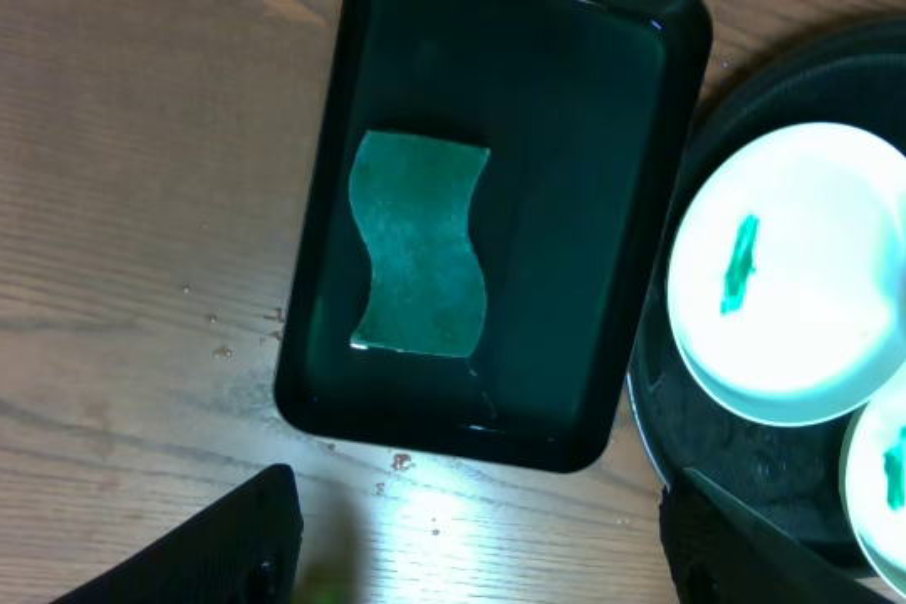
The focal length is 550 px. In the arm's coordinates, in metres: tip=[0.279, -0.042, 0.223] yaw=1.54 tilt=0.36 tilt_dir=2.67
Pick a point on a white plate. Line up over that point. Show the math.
White plate: at (792, 358)
Going straight down, the gripper lands at: (422, 315)
Gap right in the picture ≈ 0.244 m
Gap up in the picture ≈ -0.034 m
Picture right, in the arm's axes = (cos(yaw), sin(yaw)) = (cos(1.54), sin(1.54)) = (0.031, 1.000)
Picture up, in the arm's axes = (-sin(yaw), cos(yaw)) = (-1.000, 0.031)
Move = gap right × picture right + gap up × picture up = 0.244 × (0.031, 1.000) + (-0.034) × (-1.000, 0.031) = (0.042, 0.243) m
Goal = tip + move = (0.279, -0.042) + (0.042, 0.243) = (0.321, 0.201) m
Distance to move = √(0.042² + 0.243²) = 0.247 m
Lined up to begin with (within 0.02 m)? 0.247 ≥ 0.02, so no
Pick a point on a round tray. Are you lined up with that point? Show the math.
Round tray: at (905, 78)
Going straight down, the gripper lands at: (422, 315)
Gap right in the picture ≈ 0.305 m
Gap up in the picture ≈ 0.146 m
Picture right, in the arm's axes = (cos(yaw), sin(yaw)) = (cos(1.54), sin(1.54)) = (0.031, 1.000)
Picture up, in the arm's axes = (-sin(yaw), cos(yaw)) = (-1.000, 0.031)
Move = gap right × picture right + gap up × picture up = 0.305 × (0.031, 1.000) + 0.146 × (-1.000, 0.031) = (-0.137, 0.310) m
Goal = tip + move = (0.279, -0.042) + (-0.137, 0.310) = (0.142, 0.268) m
Distance to move = √((-0.137)² + 0.310²) = 0.339 m
Lined up (within 0.02 m)? 0.339 ≥ 0.02, so no
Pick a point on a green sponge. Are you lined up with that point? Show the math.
Green sponge: at (416, 173)
Going straight down, the gripper lands at: (422, 315)
Gap right in the picture ≈ -0.003 m
Gap up in the picture ≈ 0.075 m
Picture right, in the arm's axes = (cos(yaw), sin(yaw)) = (cos(1.54), sin(1.54)) = (0.031, 1.000)
Picture up, in the arm's axes = (-sin(yaw), cos(yaw)) = (-1.000, 0.031)
Move = gap right × picture right + gap up × picture up = -0.003 × (0.031, 1.000) + 0.075 × (-1.000, 0.031) = (-0.075, -0.001) m
Goal = tip + move = (0.279, -0.042) + (-0.075, -0.001) = (0.204, -0.043) m
Distance to move = √((-0.075)² + (-0.001)²) = 0.075 m
Lined up (within 0.02 m)? 0.075 ≥ 0.02, so no
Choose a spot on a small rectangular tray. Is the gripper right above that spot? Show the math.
Small rectangular tray: at (551, 81)
Going straight down, the gripper lands at: (422, 315)
Gap right in the picture ≈ 0.075 m
Gap up in the picture ≈ 0.132 m
Picture right, in the arm's axes = (cos(yaw), sin(yaw)) = (cos(1.54), sin(1.54)) = (0.031, 1.000)
Picture up, in the arm's axes = (-sin(yaw), cos(yaw)) = (-1.000, 0.031)
Move = gap right × picture right + gap up × picture up = 0.075 × (0.031, 1.000) + 0.132 × (-1.000, 0.031) = (-0.130, 0.079) m
Goal = tip + move = (0.279, -0.042) + (-0.130, 0.079) = (0.149, 0.037) m
Distance to move = √((-0.130)² + 0.079²) = 0.152 m
Lined up (within 0.02 m)? 0.152 ≥ 0.02, so no
